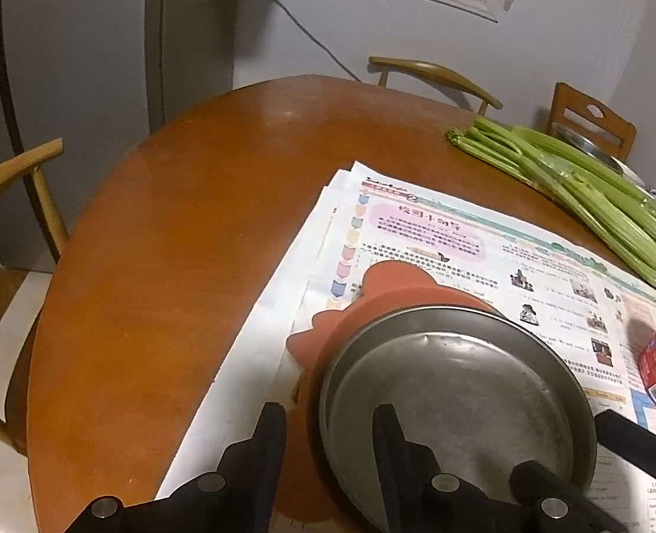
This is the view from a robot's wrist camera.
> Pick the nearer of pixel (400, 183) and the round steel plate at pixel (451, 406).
Looks like the round steel plate at pixel (451, 406).
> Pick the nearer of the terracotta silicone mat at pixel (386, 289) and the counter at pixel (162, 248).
Looks like the terracotta silicone mat.
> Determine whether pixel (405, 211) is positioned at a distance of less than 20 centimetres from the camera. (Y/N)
N
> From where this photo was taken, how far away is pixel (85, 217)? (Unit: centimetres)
Pixel (85, 217) sits about 26.1 centimetres away.
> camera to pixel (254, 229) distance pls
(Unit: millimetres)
Approximately 275 millimetres.
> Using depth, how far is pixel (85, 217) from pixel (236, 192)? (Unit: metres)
Just about 0.138 metres.
